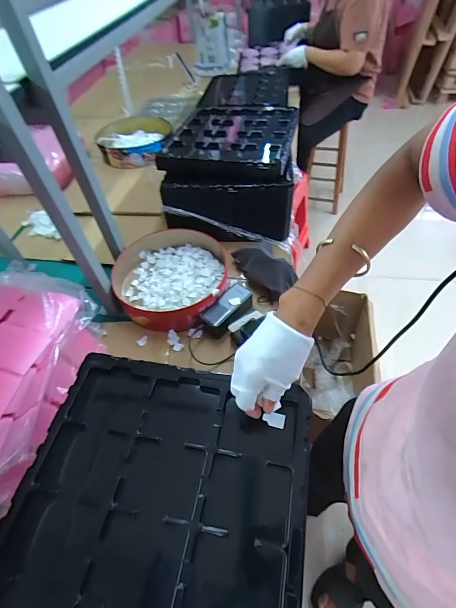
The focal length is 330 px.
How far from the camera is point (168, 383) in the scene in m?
0.478

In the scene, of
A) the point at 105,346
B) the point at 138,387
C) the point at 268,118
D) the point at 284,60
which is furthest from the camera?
the point at 284,60

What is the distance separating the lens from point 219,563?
350 millimetres

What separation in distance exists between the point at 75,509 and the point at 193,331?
0.417 meters

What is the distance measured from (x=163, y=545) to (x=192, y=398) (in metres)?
0.168

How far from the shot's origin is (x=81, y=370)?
19.46 inches

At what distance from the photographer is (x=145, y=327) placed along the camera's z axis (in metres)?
0.771

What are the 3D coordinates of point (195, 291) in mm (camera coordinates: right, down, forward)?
(-79, -31, 804)

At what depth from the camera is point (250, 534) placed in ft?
1.189

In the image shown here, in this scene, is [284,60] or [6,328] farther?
[284,60]

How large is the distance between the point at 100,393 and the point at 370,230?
41.2 centimetres

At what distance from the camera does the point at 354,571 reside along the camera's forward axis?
0.949 m

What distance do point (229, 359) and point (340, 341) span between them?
882 millimetres

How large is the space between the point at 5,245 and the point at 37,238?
5.61 inches

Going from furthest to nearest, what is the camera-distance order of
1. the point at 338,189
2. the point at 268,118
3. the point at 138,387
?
the point at 338,189 > the point at 268,118 > the point at 138,387

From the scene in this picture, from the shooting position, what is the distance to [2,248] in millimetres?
892

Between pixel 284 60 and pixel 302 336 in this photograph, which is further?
pixel 284 60

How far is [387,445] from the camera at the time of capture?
0.349m

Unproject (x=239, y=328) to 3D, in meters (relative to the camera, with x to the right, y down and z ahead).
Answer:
(0.025, 0.052, 0.703)

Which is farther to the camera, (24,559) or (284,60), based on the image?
(284,60)

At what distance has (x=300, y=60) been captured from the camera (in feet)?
4.957

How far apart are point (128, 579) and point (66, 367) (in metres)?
0.401

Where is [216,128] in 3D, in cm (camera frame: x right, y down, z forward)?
(-3.3, -51.4, 97.7)
